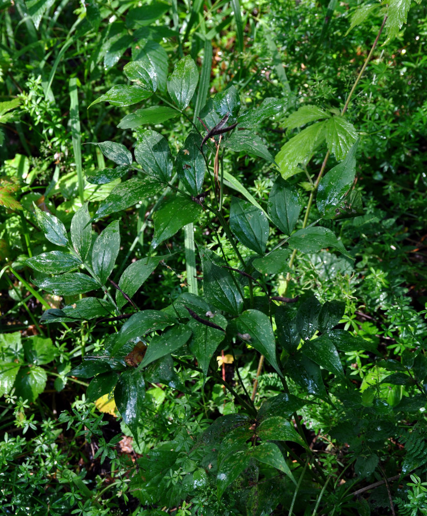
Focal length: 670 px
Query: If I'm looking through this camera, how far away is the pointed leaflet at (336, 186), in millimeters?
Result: Roughly 483 mm.
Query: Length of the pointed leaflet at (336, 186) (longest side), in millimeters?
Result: 60 mm end to end.
